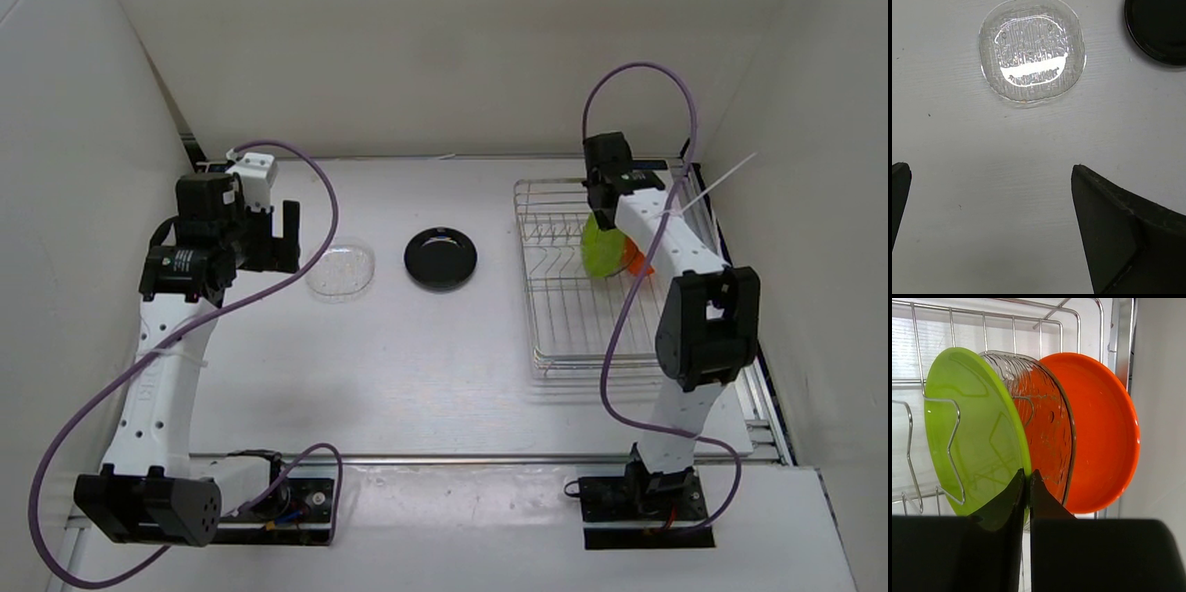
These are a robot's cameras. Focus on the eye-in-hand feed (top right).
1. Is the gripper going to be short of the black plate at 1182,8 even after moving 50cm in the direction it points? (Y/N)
N.
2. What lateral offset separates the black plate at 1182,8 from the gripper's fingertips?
I need to move sideways to line up with the black plate at 1182,8, and the move is 25.4cm to the right.
